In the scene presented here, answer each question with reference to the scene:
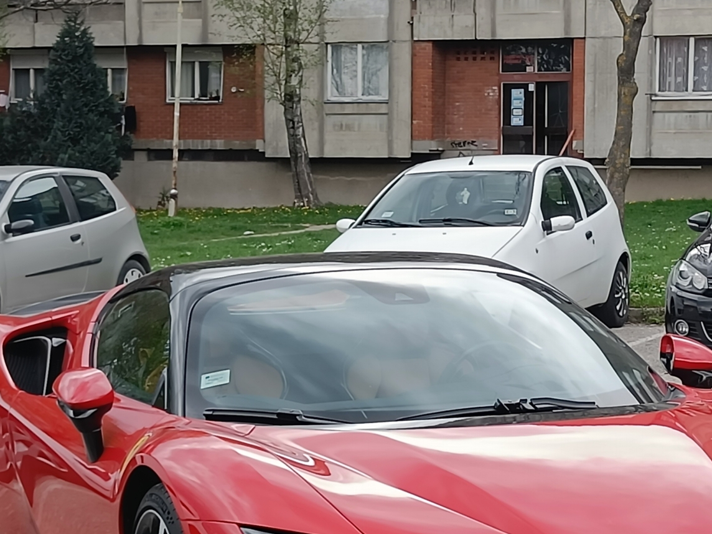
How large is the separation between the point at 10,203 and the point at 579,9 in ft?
96.7

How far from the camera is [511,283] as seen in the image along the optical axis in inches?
242

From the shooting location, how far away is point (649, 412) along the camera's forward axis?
5366 mm

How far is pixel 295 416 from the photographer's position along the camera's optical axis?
5205 millimetres

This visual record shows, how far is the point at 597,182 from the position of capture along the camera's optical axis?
58.8ft

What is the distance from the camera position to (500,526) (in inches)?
171

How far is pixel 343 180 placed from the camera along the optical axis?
4911 centimetres

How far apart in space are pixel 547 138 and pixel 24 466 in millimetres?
41362

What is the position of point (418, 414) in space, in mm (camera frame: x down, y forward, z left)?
(437, 5214, -185)

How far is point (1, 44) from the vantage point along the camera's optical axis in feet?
170

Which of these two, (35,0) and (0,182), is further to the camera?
(35,0)

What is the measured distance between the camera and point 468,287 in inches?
236

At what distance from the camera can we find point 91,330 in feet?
21.3

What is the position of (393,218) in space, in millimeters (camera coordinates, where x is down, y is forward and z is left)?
(-441, 15965, -337)

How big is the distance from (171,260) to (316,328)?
20809mm

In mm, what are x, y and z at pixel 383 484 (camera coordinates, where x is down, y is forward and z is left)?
(561, 4536, -70)

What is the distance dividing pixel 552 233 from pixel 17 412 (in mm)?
9701

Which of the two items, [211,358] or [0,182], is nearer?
[211,358]

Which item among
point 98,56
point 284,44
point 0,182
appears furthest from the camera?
point 98,56

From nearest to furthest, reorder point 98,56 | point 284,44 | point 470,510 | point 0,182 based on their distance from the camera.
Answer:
1. point 470,510
2. point 0,182
3. point 284,44
4. point 98,56

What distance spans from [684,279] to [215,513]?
978cm

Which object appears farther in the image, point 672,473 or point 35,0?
point 35,0

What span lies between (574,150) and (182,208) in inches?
449
